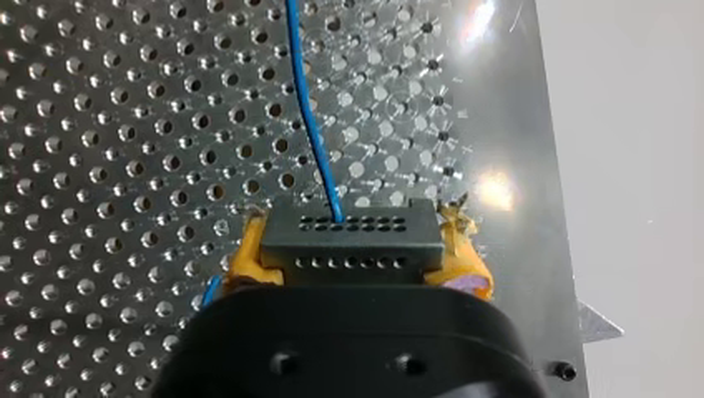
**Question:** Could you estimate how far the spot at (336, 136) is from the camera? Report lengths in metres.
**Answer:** approx. 0.295 m

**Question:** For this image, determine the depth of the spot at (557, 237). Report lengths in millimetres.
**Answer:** approx. 306 mm

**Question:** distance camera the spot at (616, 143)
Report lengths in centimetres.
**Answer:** approx. 31.4 cm

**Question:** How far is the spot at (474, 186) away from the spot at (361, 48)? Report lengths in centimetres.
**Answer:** approx. 10.6 cm

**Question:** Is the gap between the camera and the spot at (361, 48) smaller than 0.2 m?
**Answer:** nope

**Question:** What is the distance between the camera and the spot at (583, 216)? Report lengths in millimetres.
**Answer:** approx. 318 mm

